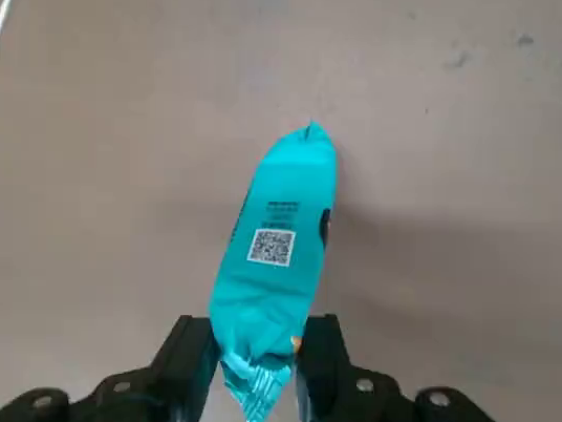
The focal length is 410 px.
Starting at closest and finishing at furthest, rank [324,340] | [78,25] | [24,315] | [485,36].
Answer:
[324,340], [485,36], [78,25], [24,315]

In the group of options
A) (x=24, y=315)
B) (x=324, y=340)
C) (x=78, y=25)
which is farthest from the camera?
(x=24, y=315)

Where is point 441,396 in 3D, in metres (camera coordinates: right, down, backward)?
(0.038, 0.043, -0.095)

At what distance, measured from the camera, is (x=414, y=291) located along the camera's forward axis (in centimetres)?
24.1

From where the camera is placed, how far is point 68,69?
26.4 cm

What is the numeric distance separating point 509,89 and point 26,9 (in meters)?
0.30

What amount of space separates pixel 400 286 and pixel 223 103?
0.15 m

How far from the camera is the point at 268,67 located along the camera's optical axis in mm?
241

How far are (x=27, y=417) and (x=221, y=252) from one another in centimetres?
17.5

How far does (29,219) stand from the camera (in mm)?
282

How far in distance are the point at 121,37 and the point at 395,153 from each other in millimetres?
186

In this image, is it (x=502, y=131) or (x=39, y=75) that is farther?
(x=39, y=75)

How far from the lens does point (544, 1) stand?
211 millimetres

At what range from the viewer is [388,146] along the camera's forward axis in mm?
234

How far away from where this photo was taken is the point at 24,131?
27.5 centimetres

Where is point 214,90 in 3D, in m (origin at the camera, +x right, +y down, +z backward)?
(-0.041, -0.074, -0.248)

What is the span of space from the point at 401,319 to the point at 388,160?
9.6 centimetres

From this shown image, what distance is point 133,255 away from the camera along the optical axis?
10.67 inches

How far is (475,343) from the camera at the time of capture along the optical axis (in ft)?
0.78

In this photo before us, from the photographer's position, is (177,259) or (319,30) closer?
(319,30)

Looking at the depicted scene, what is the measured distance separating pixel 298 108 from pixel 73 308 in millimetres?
206

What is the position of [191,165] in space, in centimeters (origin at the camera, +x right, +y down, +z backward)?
(-5.7, -2.9, -25.6)

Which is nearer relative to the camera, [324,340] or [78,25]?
[324,340]
